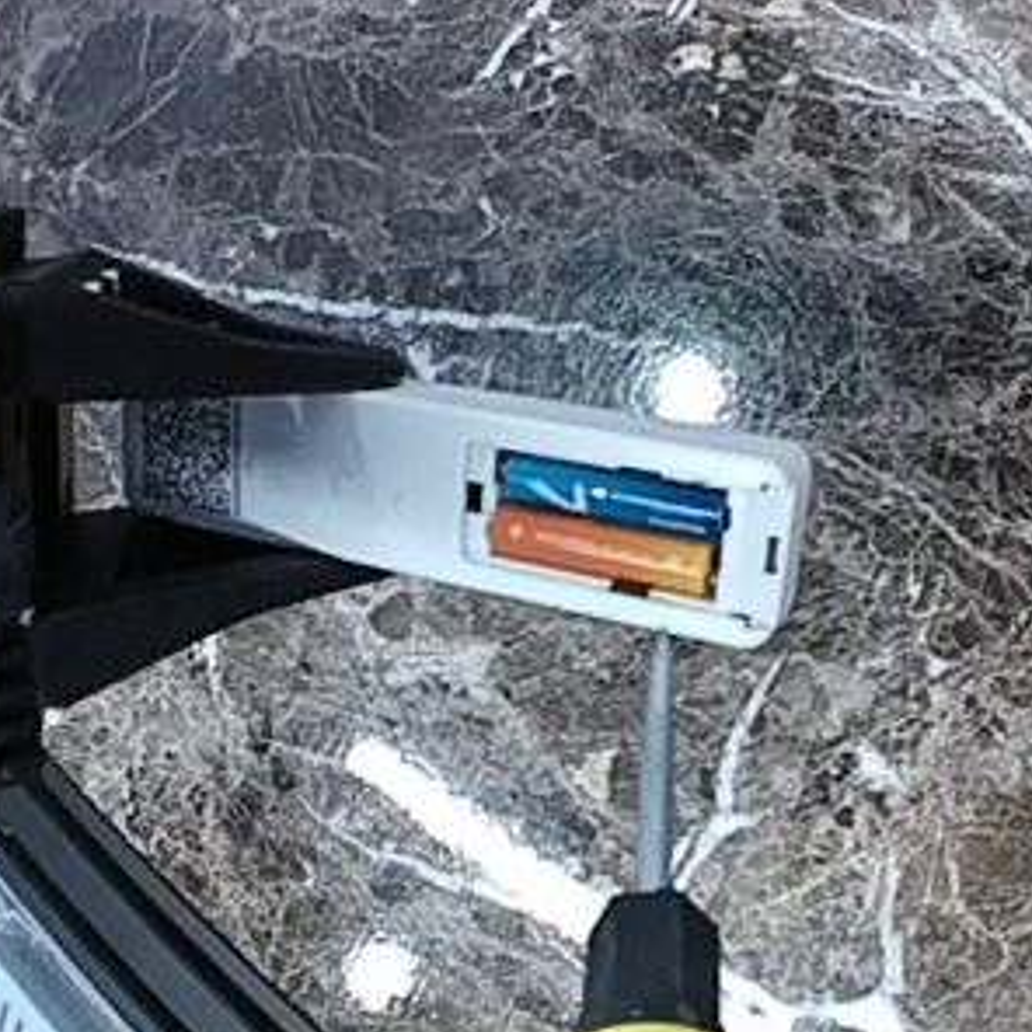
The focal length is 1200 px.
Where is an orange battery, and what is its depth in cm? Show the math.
Pixel: (531, 538)
Endpoints: (491, 529), (714, 572)
Size in pixels = sqrt((714 - 491)**2 + (572 - 529)**2) = 227 px
Actual size ~ 4.3 cm
Depth = focal length * actual size / size in pixels = 1200 * 4.3 / 227 = 22.7 cm
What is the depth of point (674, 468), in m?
0.209
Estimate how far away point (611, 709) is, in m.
0.336
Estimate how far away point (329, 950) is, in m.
0.364
